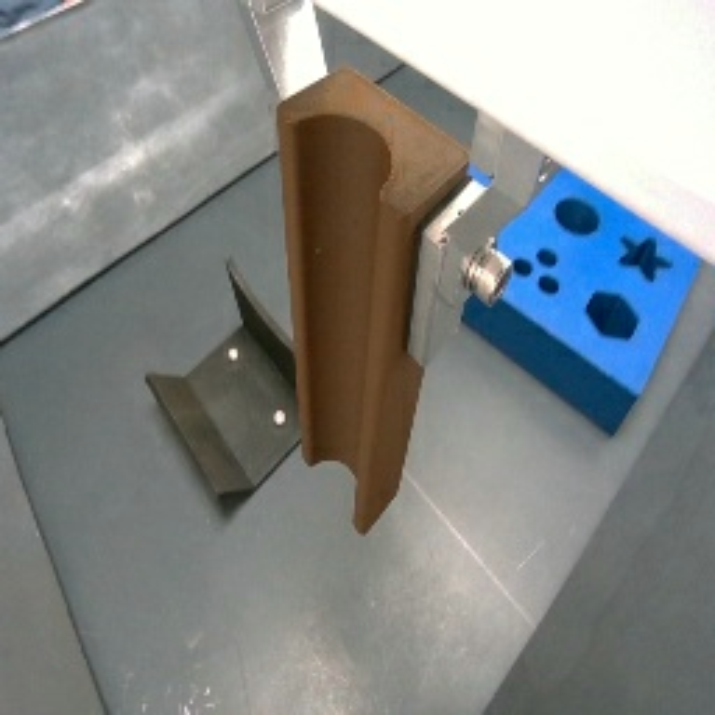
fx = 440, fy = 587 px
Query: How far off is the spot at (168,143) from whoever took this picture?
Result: 52.8 cm
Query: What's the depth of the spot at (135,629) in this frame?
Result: 32.4 cm
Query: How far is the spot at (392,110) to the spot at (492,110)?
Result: 5.3 cm
